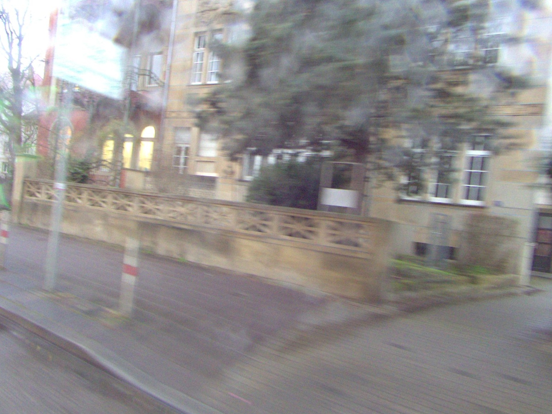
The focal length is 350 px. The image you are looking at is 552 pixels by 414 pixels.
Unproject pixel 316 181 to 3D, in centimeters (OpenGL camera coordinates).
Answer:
(110, 66, -961)

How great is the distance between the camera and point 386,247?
19.5 ft

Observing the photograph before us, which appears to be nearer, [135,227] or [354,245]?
[354,245]

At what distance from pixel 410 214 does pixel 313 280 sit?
6.30 m

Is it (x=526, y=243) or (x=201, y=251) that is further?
(x=526, y=243)

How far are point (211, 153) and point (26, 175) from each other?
6797 millimetres

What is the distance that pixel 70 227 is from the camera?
29.8 feet

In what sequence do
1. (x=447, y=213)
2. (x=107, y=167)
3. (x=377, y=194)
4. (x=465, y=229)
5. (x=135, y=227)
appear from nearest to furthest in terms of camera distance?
(x=135, y=227), (x=465, y=229), (x=447, y=213), (x=377, y=194), (x=107, y=167)

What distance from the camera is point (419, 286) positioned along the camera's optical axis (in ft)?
22.5

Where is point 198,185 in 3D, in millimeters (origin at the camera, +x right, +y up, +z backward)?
(-2793, 751, -12362)

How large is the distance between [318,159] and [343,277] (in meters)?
3.43

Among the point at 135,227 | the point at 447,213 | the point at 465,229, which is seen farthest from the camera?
the point at 447,213

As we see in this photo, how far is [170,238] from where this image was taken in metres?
7.72

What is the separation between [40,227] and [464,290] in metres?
11.2

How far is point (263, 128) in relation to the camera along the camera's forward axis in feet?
17.3

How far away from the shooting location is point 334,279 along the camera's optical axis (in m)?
6.26

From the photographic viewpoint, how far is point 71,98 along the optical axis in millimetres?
4536

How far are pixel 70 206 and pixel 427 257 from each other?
10197 mm

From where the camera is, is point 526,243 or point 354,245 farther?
point 526,243

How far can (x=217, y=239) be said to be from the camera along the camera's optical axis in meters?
7.22

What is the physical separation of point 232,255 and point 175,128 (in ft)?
33.2

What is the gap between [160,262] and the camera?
24.1 feet

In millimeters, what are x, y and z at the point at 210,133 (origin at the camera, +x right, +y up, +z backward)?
(-1304, 1403, -6904)
